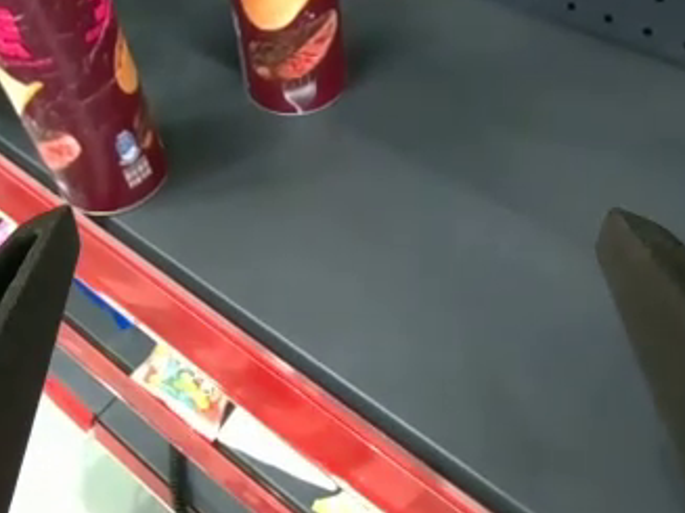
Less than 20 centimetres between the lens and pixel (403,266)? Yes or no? No
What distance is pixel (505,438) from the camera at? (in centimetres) 29.1
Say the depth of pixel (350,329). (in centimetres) 32.2
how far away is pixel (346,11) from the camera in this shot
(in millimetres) 472
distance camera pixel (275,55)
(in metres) 0.373
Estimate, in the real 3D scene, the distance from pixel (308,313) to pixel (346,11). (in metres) 0.243
